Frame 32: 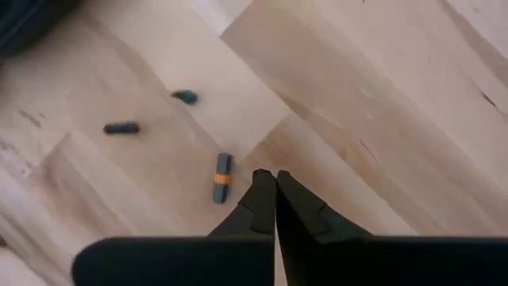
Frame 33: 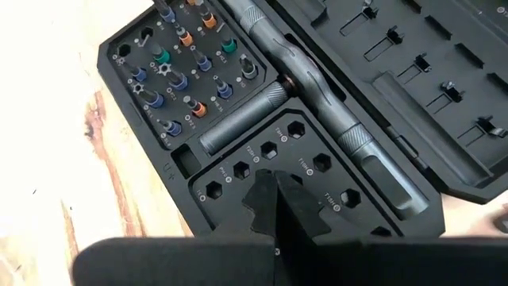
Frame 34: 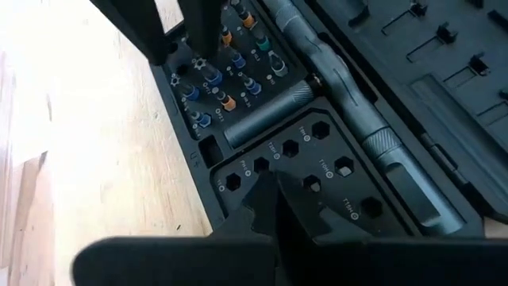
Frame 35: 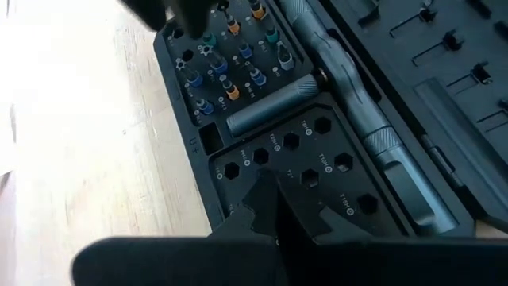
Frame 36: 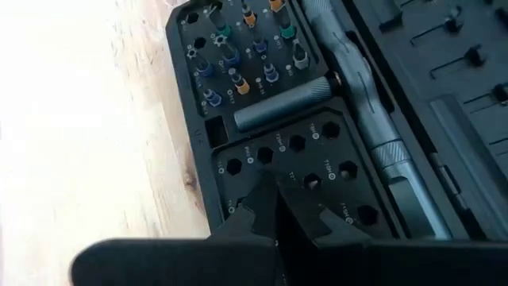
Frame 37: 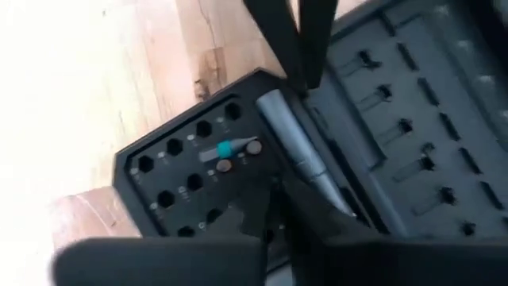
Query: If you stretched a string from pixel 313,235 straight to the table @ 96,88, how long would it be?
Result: 127 mm
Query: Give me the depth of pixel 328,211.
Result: 71 mm
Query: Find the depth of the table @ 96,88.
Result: 131 mm
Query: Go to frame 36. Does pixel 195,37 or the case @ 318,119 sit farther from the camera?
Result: Pixel 195,37
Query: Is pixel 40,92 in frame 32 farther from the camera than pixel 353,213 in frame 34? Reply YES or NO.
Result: YES
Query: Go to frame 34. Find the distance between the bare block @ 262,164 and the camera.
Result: 120 mm
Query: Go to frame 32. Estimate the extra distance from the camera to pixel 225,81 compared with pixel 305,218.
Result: 64 mm
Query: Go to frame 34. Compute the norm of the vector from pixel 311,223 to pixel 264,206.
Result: 14 mm
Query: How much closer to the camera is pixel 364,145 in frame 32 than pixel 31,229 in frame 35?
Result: 35 mm
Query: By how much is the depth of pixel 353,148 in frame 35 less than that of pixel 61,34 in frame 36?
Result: 87 mm
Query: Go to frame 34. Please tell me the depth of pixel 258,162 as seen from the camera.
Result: 118 mm
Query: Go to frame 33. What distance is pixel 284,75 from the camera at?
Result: 123 mm
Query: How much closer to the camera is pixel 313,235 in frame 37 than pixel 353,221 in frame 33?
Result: 34 mm
